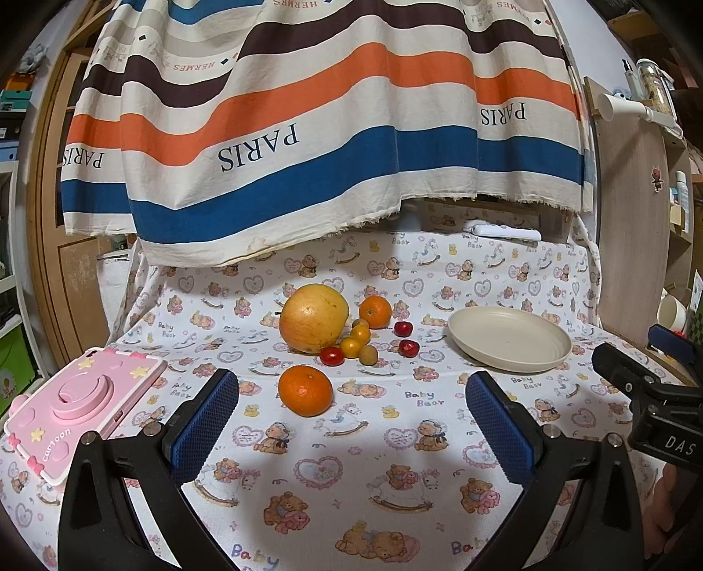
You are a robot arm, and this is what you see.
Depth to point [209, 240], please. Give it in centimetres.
About 34.2 centimetres.
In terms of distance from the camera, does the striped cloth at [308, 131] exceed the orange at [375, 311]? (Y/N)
N.
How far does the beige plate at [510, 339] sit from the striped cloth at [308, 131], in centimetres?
About 41.9 centimetres.
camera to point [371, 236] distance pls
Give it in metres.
About 0.415 metres.
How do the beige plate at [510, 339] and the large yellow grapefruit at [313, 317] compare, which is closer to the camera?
The large yellow grapefruit.
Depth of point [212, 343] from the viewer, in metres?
About 0.358 metres.
